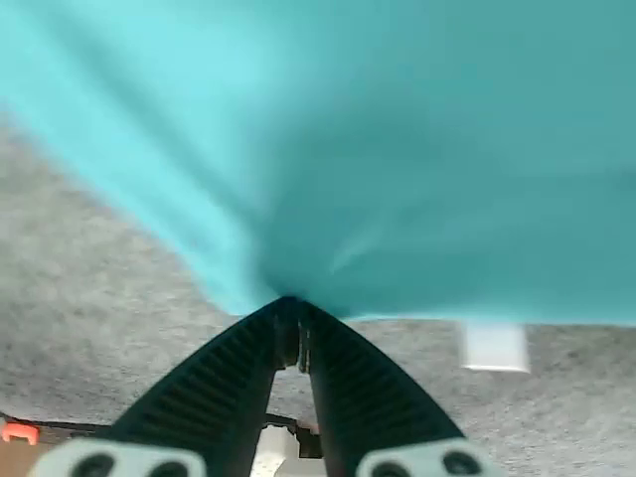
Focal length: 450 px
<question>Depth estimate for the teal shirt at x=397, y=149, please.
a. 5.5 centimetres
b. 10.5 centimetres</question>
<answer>b</answer>
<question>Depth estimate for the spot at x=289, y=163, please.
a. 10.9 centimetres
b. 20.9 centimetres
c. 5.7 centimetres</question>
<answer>a</answer>
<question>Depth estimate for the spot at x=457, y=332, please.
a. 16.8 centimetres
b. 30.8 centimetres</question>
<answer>a</answer>
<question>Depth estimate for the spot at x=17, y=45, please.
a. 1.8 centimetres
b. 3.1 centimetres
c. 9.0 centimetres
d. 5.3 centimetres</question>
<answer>c</answer>
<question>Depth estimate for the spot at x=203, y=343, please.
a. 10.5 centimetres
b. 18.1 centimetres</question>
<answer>b</answer>
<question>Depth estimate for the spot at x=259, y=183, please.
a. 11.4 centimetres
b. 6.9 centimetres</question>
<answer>a</answer>
